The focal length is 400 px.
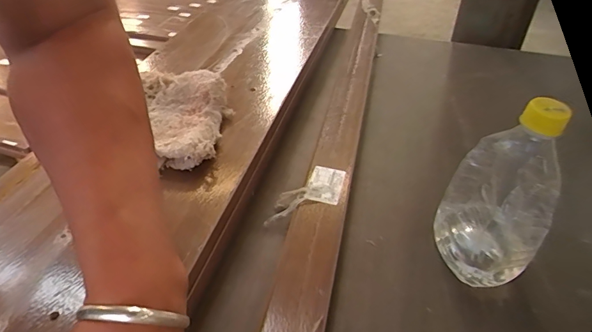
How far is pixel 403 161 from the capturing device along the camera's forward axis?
57.4 centimetres

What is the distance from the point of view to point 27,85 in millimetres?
283

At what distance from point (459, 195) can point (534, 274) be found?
0.350 feet

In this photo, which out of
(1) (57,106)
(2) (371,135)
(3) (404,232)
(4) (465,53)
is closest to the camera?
(1) (57,106)

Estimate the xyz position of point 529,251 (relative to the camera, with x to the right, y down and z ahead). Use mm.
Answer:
(213, 78, 361)

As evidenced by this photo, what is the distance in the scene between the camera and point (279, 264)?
1.353 feet

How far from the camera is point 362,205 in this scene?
0.497 m

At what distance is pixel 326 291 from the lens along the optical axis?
0.376 metres

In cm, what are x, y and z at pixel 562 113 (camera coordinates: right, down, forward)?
(20.9, -4.1, 31.1)

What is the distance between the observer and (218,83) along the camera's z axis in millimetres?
516

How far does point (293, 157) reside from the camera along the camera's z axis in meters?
0.559

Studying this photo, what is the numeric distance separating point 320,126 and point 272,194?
14.3 cm

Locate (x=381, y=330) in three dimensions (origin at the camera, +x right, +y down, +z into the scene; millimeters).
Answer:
(80, 153, 370)

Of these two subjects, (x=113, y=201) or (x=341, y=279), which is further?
(x=341, y=279)

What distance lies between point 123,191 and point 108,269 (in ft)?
0.164

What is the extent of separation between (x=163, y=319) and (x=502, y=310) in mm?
326

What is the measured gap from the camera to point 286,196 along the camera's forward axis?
478mm

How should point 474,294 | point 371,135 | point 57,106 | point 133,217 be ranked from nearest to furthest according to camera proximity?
1. point 133,217
2. point 57,106
3. point 474,294
4. point 371,135

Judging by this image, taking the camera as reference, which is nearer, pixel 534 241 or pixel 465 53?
pixel 534 241

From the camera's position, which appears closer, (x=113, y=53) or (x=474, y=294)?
(x=113, y=53)

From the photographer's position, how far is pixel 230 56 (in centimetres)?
66.3

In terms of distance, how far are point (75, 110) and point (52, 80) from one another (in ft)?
0.099

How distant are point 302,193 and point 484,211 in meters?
0.197
